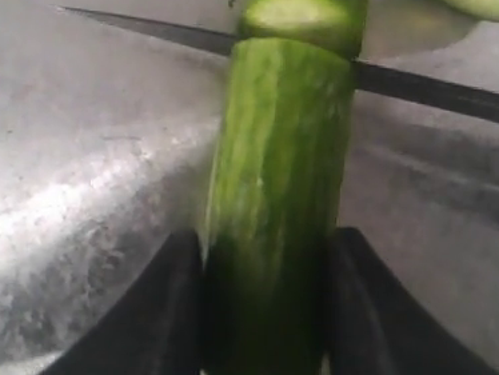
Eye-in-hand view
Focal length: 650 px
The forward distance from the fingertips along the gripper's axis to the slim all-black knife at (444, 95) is 4.2 cm.
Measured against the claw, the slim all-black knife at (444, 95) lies right.
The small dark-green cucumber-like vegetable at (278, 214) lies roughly 2.0 cm from the fingertips.
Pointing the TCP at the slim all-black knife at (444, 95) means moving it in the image up.
